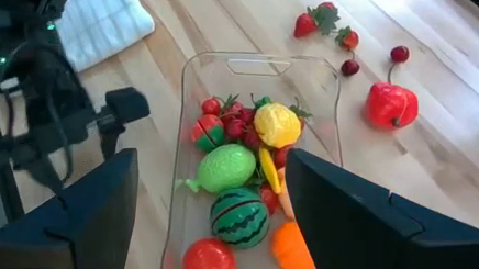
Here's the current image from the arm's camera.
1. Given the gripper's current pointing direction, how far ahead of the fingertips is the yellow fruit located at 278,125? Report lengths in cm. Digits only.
27.0
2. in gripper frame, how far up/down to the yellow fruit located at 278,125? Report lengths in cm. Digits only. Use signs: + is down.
11.0
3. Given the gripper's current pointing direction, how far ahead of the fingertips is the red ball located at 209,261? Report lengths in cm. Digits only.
17.7
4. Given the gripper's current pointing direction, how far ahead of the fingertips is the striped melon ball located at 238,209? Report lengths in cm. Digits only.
20.0
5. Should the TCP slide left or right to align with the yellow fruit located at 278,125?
right
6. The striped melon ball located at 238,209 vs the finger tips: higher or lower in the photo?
lower
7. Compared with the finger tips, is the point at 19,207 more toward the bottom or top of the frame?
bottom
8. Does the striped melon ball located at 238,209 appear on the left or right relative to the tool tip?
right
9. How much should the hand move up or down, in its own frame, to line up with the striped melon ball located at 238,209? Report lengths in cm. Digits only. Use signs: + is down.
16.9
